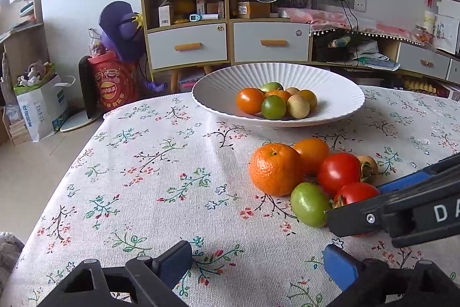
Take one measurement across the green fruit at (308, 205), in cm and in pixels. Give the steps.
Real size ≈ 2.7 cm
Endpoints: (304, 223), (315, 185)
Size in pixels = √((315 − 304)² + (223 − 185)²) = 40 px
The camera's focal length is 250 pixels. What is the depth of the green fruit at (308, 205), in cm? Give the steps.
Depth = focal length × real size / size in pixels = 250 × 2.7 / 40 = 16.9 cm
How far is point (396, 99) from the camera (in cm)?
37.5
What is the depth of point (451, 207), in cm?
6.2
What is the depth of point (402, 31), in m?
1.00
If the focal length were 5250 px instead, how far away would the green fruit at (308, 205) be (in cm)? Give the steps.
Depth = focal length × real size / size in pixels = 5250 × 2.7 / 40 = 354.4 cm
